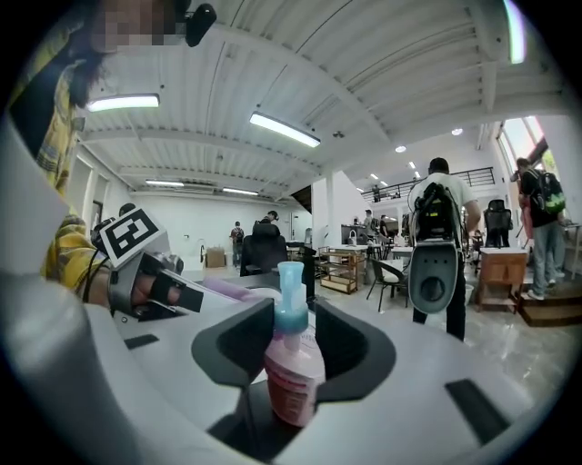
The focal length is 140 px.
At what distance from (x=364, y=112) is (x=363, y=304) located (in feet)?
9.008

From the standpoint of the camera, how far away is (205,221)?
4.277 m

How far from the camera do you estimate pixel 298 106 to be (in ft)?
5.276

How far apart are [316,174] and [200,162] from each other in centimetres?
307.1

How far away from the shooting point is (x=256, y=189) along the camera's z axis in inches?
175.29

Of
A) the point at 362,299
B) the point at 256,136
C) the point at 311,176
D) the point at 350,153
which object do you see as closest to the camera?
the point at 362,299

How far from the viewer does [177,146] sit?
209.6 cm

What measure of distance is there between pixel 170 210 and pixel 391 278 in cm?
594.8

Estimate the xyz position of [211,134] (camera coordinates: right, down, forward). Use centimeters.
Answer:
(-155.1, -183.2, 201.1)

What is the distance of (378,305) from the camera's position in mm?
1565

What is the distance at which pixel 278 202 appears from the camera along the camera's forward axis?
17.715 ft

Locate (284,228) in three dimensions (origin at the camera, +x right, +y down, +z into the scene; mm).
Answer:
(-415, -175, 5486)

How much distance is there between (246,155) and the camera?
9.441 feet

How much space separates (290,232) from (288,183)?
6.502ft

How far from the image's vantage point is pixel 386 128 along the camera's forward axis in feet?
6.004

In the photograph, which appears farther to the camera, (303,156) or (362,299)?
(303,156)

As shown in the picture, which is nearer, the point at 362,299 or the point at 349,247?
the point at 362,299
